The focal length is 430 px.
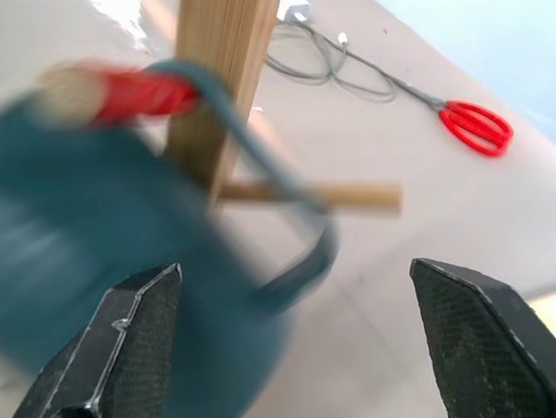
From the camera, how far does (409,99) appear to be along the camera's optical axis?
46.7 cm

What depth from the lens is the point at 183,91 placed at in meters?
0.113

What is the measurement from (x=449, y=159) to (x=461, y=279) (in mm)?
368

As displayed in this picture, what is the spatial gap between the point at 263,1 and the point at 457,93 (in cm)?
45.9

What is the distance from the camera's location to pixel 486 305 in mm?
74

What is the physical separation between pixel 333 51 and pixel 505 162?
0.211 m

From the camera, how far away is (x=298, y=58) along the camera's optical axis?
0.446m

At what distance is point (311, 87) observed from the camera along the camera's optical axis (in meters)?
0.420

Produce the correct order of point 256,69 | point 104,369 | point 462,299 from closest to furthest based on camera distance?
point 104,369
point 462,299
point 256,69

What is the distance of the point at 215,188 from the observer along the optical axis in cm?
14.0

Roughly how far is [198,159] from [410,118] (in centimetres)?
35.6

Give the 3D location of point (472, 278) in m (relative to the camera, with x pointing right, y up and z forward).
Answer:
(0.037, -0.013, 0.083)

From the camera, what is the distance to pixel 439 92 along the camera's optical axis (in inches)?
19.50

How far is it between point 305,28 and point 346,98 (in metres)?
0.115

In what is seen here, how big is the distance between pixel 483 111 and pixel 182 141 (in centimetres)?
42.3

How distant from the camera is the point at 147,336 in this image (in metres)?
0.074

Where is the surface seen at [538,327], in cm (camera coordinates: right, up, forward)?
(4.1, -1.9, 6.9)

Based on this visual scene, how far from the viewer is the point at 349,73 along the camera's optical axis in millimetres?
458

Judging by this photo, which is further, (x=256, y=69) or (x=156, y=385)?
(x=256, y=69)

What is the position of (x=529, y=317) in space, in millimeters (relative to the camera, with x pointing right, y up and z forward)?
(41, -18, 71)

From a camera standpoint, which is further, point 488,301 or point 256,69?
point 256,69

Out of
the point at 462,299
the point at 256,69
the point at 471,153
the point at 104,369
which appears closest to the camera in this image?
the point at 104,369

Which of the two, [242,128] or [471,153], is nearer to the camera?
[242,128]
